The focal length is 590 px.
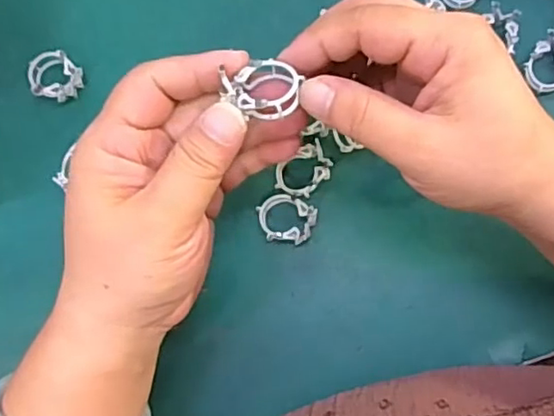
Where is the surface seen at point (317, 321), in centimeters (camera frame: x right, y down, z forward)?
(2.2, 6.1, 31.5)

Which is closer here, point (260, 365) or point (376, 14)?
point (376, 14)

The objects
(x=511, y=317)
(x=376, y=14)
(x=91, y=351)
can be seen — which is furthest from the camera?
(x=511, y=317)

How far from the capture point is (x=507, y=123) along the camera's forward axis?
0.21 meters

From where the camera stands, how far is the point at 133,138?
0.773 feet

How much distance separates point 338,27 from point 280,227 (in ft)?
0.43

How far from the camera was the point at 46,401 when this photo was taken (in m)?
0.24

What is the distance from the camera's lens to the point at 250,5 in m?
0.36

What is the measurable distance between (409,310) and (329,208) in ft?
0.23

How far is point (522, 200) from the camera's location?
0.712 feet

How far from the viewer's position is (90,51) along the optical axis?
35.8 centimetres

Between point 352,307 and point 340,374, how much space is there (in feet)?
0.12

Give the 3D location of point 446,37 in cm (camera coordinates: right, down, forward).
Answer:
(6.2, -6.2, 20.9)

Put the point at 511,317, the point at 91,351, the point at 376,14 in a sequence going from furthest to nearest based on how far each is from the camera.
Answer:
the point at 511,317 → the point at 91,351 → the point at 376,14

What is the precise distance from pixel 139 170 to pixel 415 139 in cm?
10.8

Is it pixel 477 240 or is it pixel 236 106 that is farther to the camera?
pixel 477 240

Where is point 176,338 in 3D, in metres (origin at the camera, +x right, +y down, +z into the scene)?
(-0.053, 0.070, 0.319)

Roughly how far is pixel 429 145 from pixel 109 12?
0.775 ft

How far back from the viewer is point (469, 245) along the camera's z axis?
0.32 m

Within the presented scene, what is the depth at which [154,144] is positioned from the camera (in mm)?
243

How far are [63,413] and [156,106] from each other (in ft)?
0.42

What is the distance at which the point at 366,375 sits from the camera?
308mm
